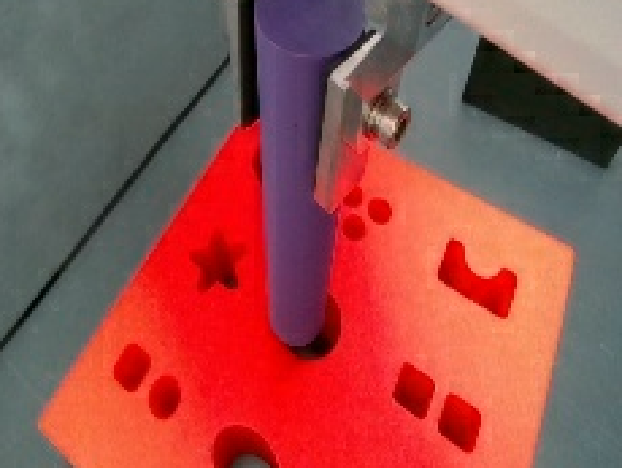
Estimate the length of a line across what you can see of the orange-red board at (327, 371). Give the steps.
Actual size ≈ 24.6 cm
Endpoints: (103, 324), (542, 417)
Size in pixels = √((542 - 103)² + (417 - 324)²) = 449 px
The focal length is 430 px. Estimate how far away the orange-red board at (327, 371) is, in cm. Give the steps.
Depth = focal length × actual size / size in pixels = 430 × 24.6 / 449 = 23.6 cm
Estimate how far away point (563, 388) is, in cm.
26.9
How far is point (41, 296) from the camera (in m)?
0.330
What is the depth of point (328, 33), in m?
0.122
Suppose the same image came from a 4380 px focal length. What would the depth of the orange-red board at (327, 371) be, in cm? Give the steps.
Depth = focal length × actual size / size in pixels = 4380 × 24.6 / 449 = 240.0 cm
